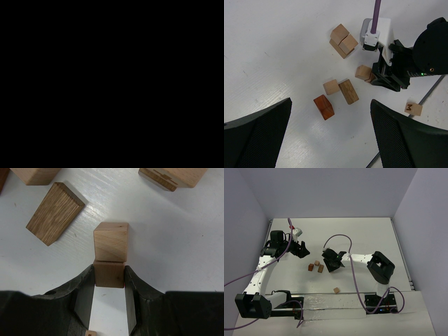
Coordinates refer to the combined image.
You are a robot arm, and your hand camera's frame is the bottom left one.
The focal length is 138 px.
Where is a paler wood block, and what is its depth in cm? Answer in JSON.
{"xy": [111, 241], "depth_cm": 11.7}
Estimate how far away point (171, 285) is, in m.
0.17
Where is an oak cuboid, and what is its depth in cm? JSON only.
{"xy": [54, 214], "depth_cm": 13.1}
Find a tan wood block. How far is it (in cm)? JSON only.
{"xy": [109, 274], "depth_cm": 13.1}
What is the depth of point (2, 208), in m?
0.15
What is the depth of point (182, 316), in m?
0.03
